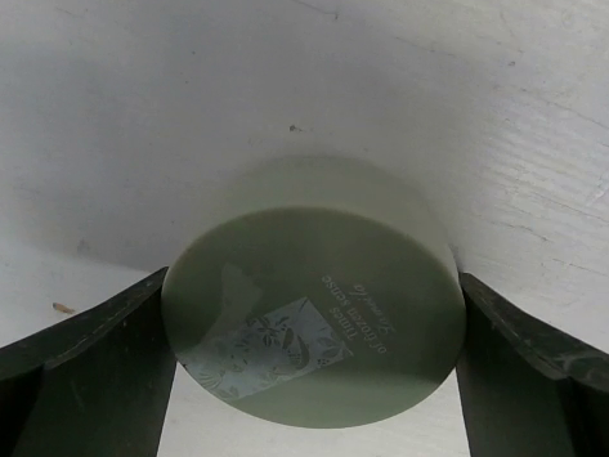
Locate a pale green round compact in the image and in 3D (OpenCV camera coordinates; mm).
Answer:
(316, 298), at (3, 16, 116)

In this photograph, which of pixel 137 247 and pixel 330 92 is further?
pixel 137 247

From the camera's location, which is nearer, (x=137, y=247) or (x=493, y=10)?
(x=493, y=10)

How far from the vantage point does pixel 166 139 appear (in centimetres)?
13.3

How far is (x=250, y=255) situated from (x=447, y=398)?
0.342ft

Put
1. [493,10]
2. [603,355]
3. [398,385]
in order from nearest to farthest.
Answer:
1. [603,355]
2. [493,10]
3. [398,385]

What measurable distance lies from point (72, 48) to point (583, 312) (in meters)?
0.159

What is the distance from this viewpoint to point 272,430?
0.195 metres

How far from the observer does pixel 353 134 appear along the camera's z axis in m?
0.127

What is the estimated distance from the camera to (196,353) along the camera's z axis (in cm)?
13.0

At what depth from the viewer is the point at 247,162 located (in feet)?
0.441

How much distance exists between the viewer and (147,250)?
0.154 m

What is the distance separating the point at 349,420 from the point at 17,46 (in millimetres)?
127

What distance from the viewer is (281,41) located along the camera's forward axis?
11.7cm

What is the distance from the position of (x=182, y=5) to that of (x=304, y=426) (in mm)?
112

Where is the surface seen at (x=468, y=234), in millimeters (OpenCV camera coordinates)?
(46, 2, 139)

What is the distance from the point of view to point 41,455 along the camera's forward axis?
7.7 cm

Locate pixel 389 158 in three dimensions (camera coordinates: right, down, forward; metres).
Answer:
(0.022, -0.018, 0.129)
